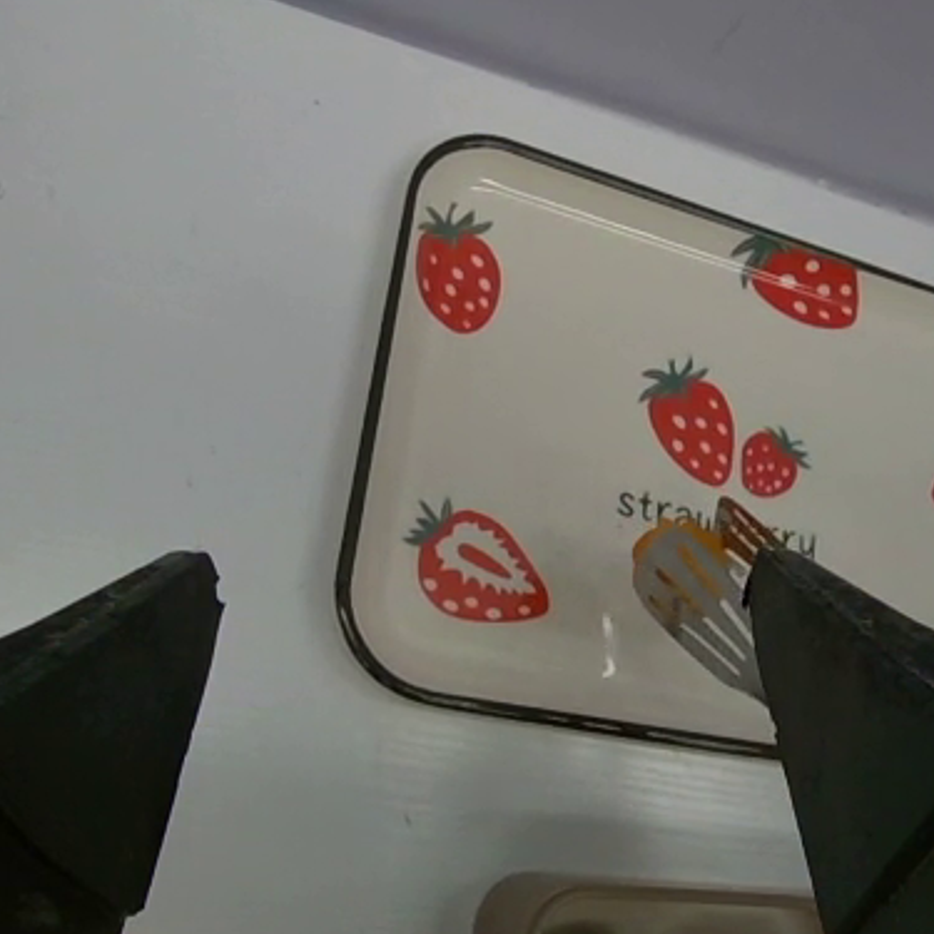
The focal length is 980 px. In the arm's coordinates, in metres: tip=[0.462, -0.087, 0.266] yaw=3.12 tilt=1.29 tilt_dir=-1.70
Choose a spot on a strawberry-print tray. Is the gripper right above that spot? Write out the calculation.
Strawberry-print tray: at (608, 354)
Where the gripper would land: (273, 732)
Gap right in the image ≈ 0.140 m
Gap up in the image ≈ 0.178 m
Image right, in the arm's axes = (cos(yaw), sin(yaw)) = (cos(3.12), sin(3.12)) = (-1.000, 0.022)
Image up, in the arm's axes = (-sin(yaw), cos(yaw)) = (-0.022, -1.000)
Move = gap right × image right + gap up × image up = 0.140 × (-1.000, 0.022) + 0.178 × (-0.022, -1.000) = (-0.144, -0.175) m
Goal = tip + move = (0.462, -0.087) + (-0.144, -0.175) = (0.318, -0.262) m
Distance to move = √((-0.144)² + (-0.175)²) = 0.227 m
Lined up (within 0.02 m)? 0.227 ≥ 0.02, so no
